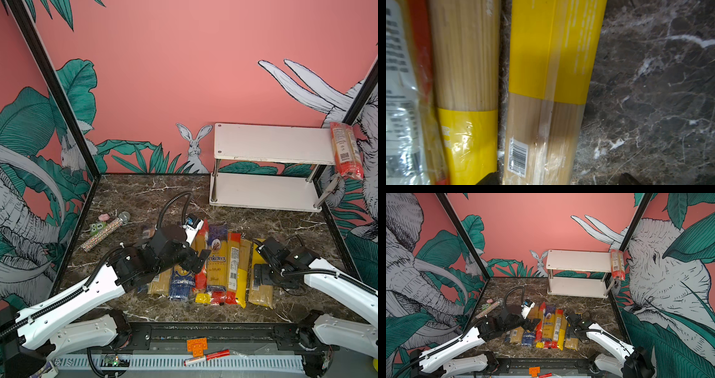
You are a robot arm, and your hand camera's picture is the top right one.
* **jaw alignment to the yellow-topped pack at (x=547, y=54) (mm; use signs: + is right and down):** [-8, -80]
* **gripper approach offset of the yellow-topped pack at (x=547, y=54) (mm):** 56
